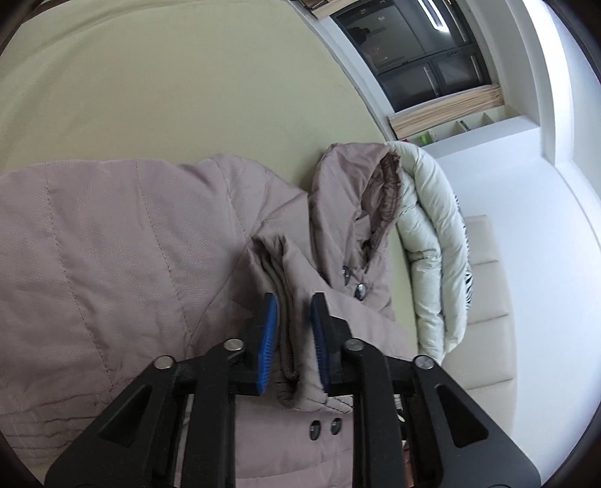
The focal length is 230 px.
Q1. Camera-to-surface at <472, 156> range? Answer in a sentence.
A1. Its depth is about 182.9cm.

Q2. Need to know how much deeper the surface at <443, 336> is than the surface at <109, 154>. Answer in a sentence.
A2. It's 56.9cm deeper.

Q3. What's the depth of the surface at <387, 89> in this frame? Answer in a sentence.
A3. The camera is 236.5cm from the surface at <387, 89>.

